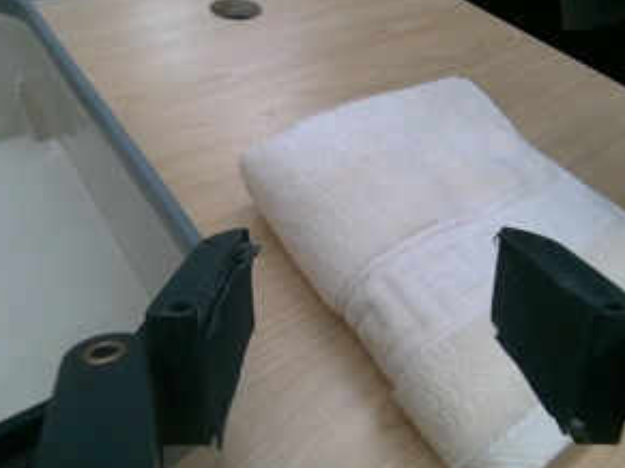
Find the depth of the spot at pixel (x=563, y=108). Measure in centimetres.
Roughly 38.1 cm.
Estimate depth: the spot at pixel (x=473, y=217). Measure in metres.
Roughly 0.223 m.
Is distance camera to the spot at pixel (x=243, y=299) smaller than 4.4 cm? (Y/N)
N.
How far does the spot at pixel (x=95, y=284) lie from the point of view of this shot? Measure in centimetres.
Roughly 22.8 cm.
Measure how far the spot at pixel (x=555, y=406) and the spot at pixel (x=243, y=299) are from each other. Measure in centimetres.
Roughly 6.0 cm.
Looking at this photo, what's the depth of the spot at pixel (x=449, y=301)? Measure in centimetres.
Roughly 19.2 cm.
